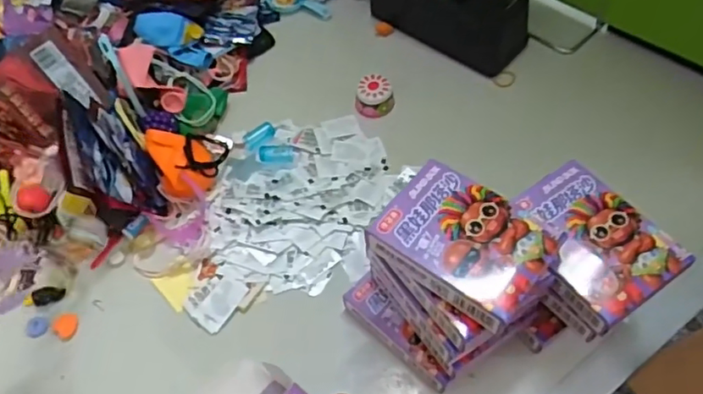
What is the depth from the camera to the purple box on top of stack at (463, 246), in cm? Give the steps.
Edges: (395, 195), (540, 296)
True size across the view: about 10.0 cm
Size in pixels = sqrt((540 - 395)^2 + (296 - 195)^2) = 177 px
Focal length: about 580 px
Depth = focal length * true size / size in pixels = 580 * 10.0 / 177 = 32.8 cm
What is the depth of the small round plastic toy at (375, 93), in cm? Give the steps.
Edges: (375, 73), (375, 118)
True size across the view: about 4.0 cm
Size in pixels = 118 - 73 = 45 px
Depth = focal length * true size / size in pixels = 580 * 4.0 / 45 = 51.6 cm
